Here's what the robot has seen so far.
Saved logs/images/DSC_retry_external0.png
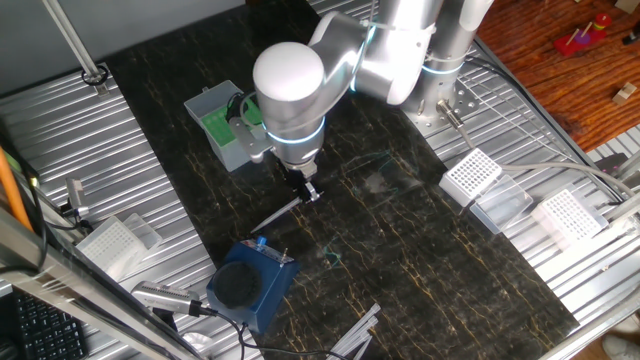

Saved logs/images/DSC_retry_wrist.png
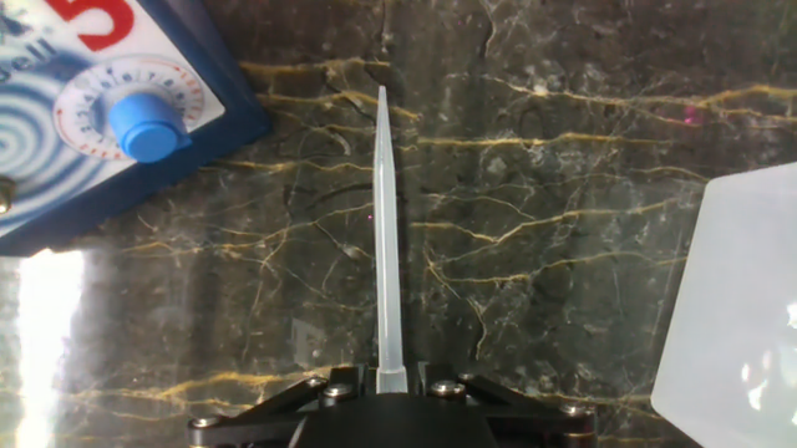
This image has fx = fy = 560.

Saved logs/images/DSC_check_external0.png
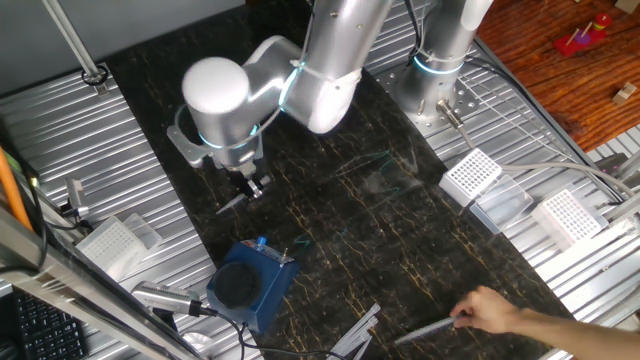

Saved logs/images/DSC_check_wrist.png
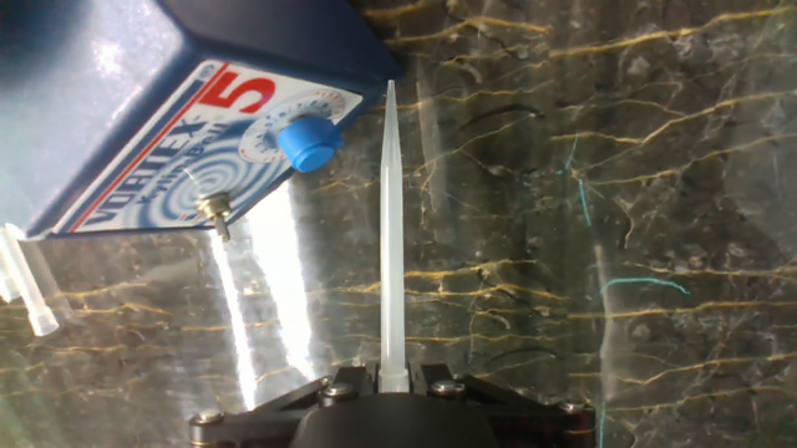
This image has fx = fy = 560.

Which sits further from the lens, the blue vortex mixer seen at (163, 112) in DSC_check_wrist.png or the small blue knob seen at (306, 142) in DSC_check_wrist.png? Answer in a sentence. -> Between the small blue knob seen at (306, 142) in DSC_check_wrist.png and the blue vortex mixer seen at (163, 112) in DSC_check_wrist.png, the one lying at greater depth is the small blue knob.
